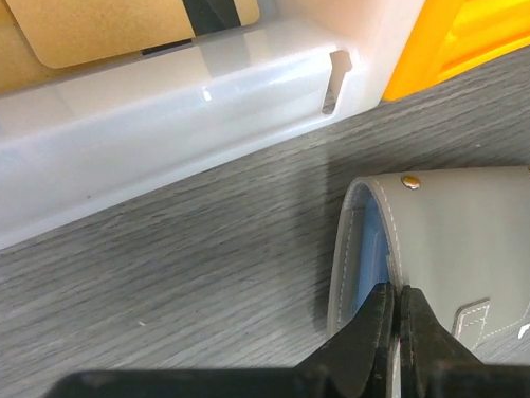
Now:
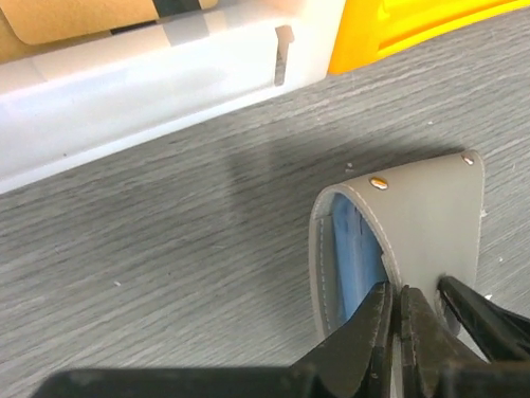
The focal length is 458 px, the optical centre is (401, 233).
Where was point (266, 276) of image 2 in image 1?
[299, 312]
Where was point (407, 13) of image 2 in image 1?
[474, 33]
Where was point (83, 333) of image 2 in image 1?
hidden
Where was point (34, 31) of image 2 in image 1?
[57, 53]
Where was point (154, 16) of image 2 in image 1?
[190, 34]
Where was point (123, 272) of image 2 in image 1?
[148, 311]
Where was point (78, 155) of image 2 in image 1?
[104, 198]
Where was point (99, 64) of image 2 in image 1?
[131, 98]
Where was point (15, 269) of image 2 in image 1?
[32, 311]
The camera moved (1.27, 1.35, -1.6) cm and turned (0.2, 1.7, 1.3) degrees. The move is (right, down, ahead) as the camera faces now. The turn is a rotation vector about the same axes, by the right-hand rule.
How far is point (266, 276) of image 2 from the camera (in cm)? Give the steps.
Match in image 1: (299, 312)
Lens distortion: small
Corrected for the turn = (299, 312) rotated by (-0.2, -1.7, -1.3) degrees = (286, 317)
Parallax in y = 317 - 276 = 41 px
Pixels from centre = 317 - 233 = 84 px
Depth = (focal length * move down - pixels from centre * move ahead) / parallax = (458 * 1.35 - 84 * (-1.6)) / 41 = (618.3 - (-134.4)) / 41 = 752.7 / 41 = 18.4 cm
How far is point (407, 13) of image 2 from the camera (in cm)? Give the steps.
Match in image 1: (474, 33)
Lens distortion: small
Corrected for the turn = (474, 33) rotated by (-0.2, -1.7, -1.3) degrees = (456, 34)
Parallax in x = 456 - 407 = 49 px
Pixels from centre = 456 - 401 = 55 px
Depth = (focal length * move right - pixels from centre * move ahead) / parallax = (458 * 1.27 - 55 * (-1.6)) / 49 = (581.66 - (-88)) / 49 = 669.66 / 49 = 13.7 cm
